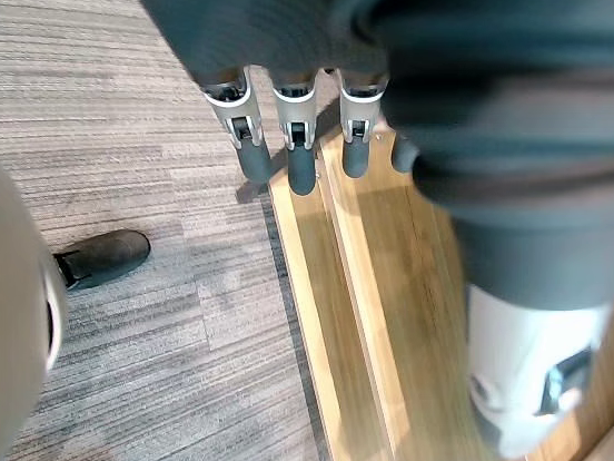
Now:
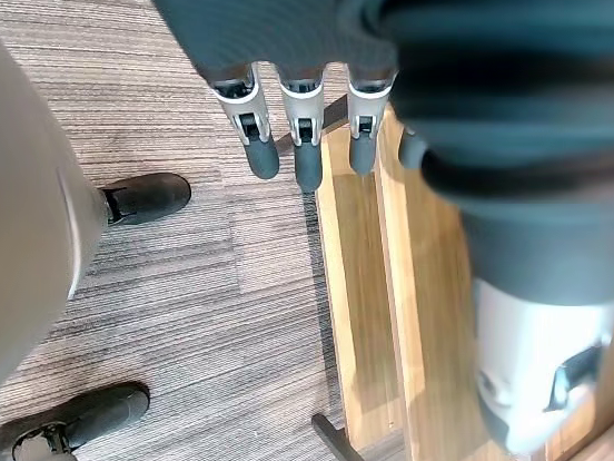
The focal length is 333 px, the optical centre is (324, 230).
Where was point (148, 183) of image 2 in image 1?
[103, 242]
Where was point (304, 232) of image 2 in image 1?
[274, 276]
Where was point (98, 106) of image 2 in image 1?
[50, 172]
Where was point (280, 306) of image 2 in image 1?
[255, 359]
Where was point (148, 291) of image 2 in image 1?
[108, 359]
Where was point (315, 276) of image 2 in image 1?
[290, 322]
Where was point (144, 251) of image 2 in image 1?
[101, 316]
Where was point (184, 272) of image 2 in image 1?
[146, 334]
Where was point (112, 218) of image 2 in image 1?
[67, 284]
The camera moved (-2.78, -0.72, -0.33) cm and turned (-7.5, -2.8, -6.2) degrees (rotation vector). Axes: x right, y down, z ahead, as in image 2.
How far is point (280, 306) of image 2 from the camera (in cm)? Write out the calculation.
Same point in image 1: (255, 359)
Lens distortion: small
With the camera's turn undone = (255, 359) rotated by (7.5, 2.8, 6.2) degrees = (264, 303)
Disparity in x = 264 - 280 = -16 px
Pixels from centre = 264 - 324 = -60 px
Depth = (focal length · move right - pixels from centre · move ahead) / disparity = (333 · (-2.78) - (-60) · (-0.33)) / (-16) = (-925.74 - 19.8) / (-16) = -945.54 / (-16) = 59.1 cm
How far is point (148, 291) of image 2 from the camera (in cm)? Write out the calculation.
Same point in image 1: (108, 359)
Lens distortion: small
With the camera's turn undone = (108, 359) rotated by (7.5, 2.8, 6.2) degrees = (128, 287)
Disparity in x = 128 - 148 = -20 px
Pixels from centre = 128 - 324 = -196 px
Depth = (focal length · move right - pixels from centre · move ahead) / disparity = (333 · (-2.78) - (-196) · (-0.33)) / (-20) = (-925.74 - 64.68) / (-20) = -990.42 / (-20) = 49.5 cm
